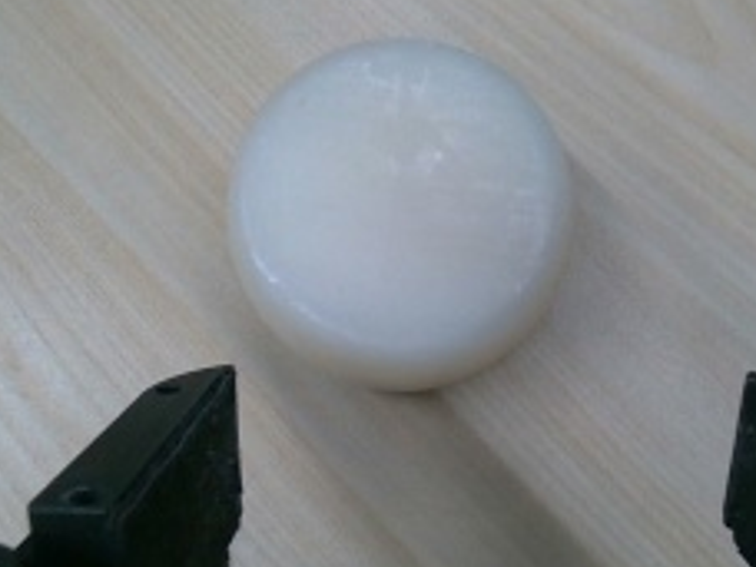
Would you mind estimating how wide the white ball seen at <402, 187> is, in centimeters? 6.2 centimeters.
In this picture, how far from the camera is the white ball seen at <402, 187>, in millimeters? 129 millimeters.
